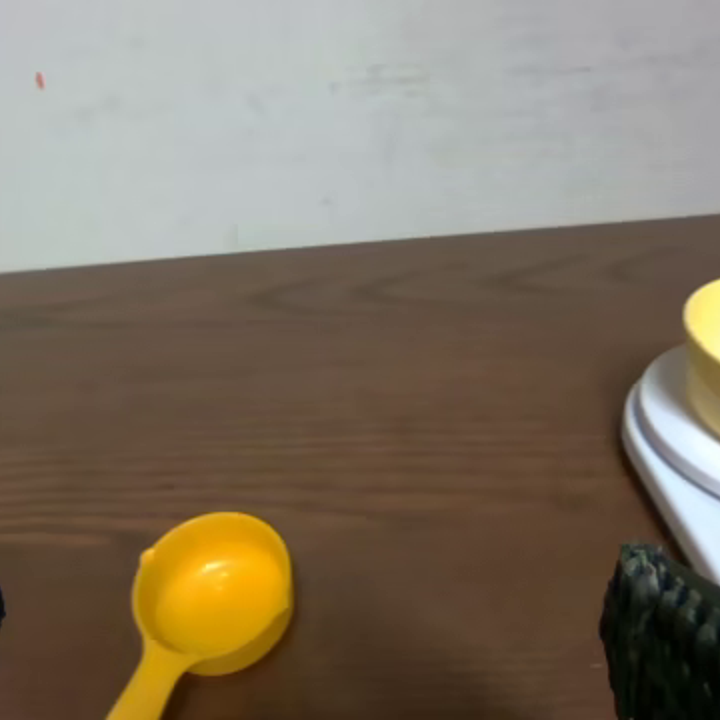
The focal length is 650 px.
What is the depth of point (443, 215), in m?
0.606
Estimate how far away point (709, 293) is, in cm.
32.2
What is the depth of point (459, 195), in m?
0.596
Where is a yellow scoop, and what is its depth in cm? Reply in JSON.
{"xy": [215, 573], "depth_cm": 29.1}
